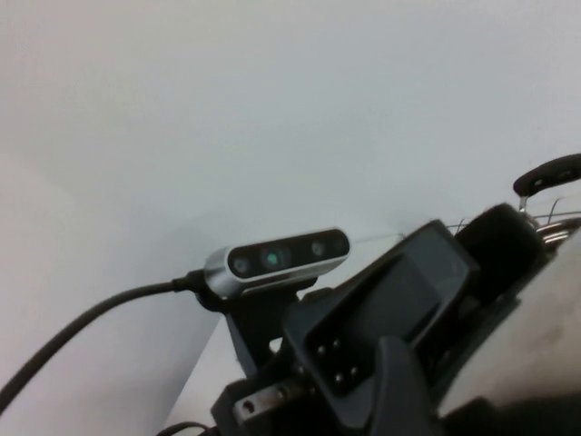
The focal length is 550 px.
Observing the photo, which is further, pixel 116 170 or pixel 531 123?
pixel 116 170

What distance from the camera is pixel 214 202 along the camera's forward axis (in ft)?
2.740

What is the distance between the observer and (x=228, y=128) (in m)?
0.760

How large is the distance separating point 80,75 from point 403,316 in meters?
0.619

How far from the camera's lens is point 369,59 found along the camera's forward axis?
540mm

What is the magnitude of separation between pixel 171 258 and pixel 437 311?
733mm

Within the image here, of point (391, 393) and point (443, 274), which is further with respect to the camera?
point (443, 274)

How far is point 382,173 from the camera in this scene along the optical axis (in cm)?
71.1

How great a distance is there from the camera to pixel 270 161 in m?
0.803

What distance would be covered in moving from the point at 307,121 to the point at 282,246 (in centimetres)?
43.9

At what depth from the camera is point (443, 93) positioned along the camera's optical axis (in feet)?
1.775

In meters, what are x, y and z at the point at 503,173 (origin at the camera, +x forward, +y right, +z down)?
(0.610, 0.236, -0.062)

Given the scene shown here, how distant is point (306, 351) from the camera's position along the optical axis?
0.566 ft

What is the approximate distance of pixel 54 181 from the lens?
74.4 centimetres

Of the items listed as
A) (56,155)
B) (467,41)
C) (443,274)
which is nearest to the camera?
(443,274)

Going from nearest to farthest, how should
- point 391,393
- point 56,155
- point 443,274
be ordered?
point 391,393
point 443,274
point 56,155

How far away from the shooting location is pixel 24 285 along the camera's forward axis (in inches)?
31.13

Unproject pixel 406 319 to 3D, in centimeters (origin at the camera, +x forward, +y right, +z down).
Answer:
(15.7, 3.3, 2.5)

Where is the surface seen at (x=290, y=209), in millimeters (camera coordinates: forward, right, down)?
(913, 3, -34)

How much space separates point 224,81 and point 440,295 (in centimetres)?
56.5

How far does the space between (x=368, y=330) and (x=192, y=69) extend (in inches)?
22.40

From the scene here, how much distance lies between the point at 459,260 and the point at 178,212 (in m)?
0.688

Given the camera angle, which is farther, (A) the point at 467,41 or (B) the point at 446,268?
(A) the point at 467,41
